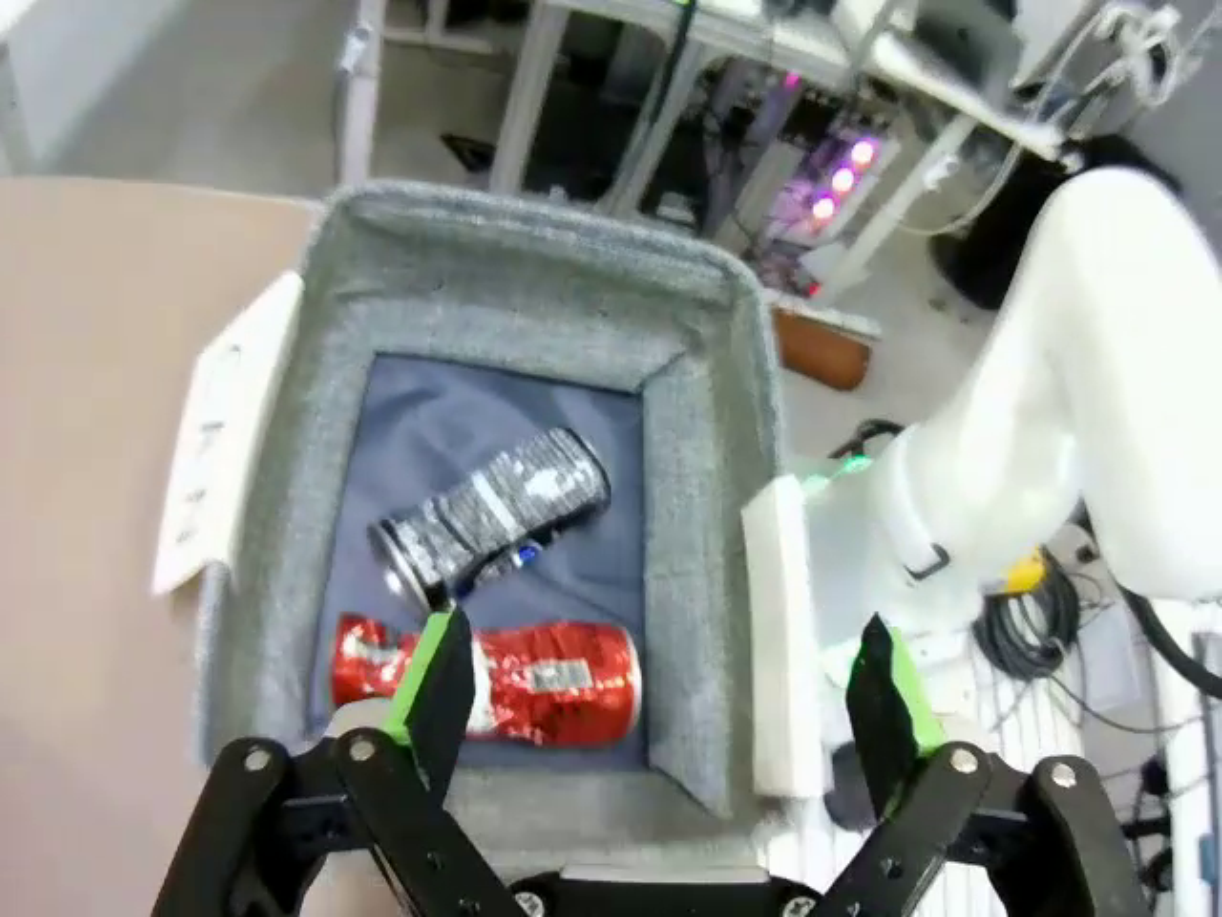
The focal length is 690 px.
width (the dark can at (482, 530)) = 1.9 in
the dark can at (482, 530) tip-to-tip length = 4.9 in
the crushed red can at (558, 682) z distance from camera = 11.0 in
